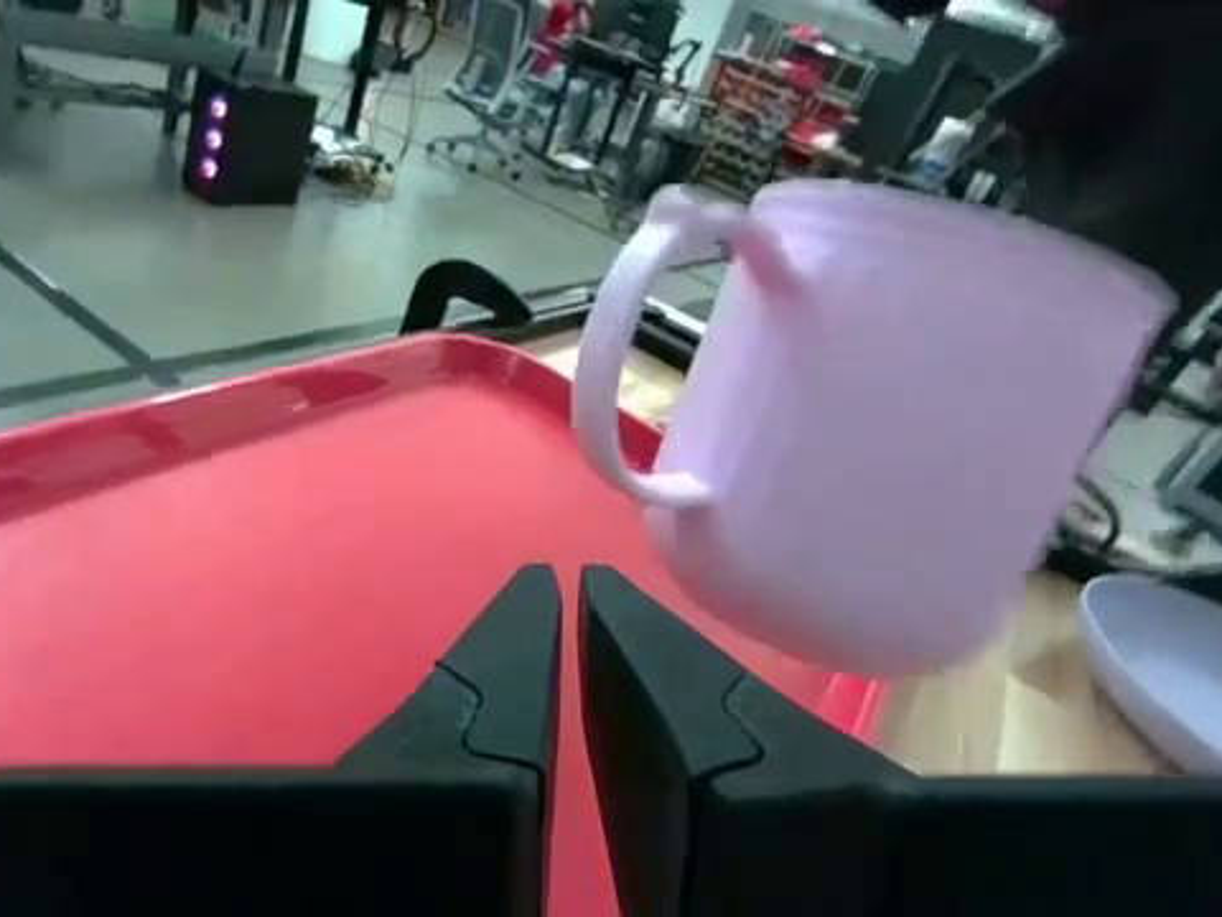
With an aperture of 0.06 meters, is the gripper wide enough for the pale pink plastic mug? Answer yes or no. No
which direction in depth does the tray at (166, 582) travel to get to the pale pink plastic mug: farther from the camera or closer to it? Closer
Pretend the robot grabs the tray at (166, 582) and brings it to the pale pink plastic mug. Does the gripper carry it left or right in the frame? Right
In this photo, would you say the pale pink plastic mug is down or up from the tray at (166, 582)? Up
